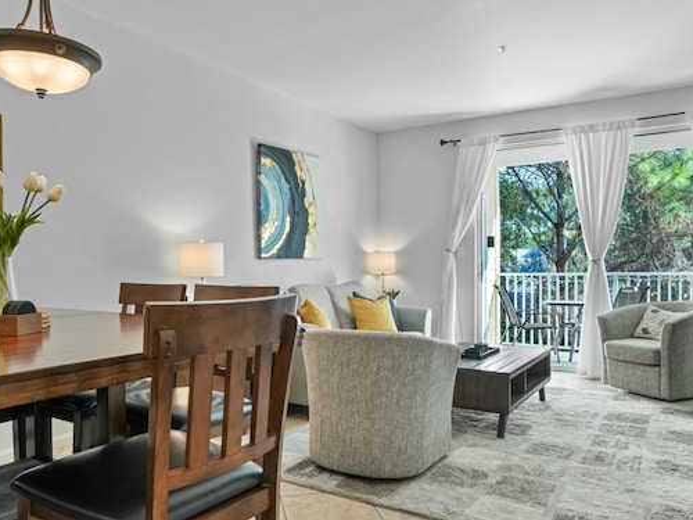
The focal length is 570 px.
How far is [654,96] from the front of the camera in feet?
17.8

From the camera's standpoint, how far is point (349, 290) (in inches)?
224

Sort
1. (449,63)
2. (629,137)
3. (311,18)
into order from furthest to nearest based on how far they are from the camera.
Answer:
(629,137)
(449,63)
(311,18)

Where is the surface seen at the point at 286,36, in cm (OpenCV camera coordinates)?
(-43, -159, 405)

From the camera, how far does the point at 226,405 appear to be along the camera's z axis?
1304 mm

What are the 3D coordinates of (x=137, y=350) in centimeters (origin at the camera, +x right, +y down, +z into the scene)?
(-53, 23, 143)

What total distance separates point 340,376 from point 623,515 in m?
1.39

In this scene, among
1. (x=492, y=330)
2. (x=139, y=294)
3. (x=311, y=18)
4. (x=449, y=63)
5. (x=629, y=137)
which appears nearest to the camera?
(x=139, y=294)

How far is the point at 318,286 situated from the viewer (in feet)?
17.2

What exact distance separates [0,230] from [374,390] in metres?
1.74

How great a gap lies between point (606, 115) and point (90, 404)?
5.39m

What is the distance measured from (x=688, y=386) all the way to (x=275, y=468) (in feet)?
13.4

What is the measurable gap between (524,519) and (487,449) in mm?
879

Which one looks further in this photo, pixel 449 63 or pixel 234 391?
pixel 449 63

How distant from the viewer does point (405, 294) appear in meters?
6.77

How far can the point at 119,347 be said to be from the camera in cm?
147

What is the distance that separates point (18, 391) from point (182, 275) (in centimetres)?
302

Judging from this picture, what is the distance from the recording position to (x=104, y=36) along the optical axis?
147 inches

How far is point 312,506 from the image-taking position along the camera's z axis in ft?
8.54

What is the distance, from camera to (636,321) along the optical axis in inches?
198

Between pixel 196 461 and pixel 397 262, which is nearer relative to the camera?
pixel 196 461

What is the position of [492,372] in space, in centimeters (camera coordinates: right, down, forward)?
(91, 70, 353)
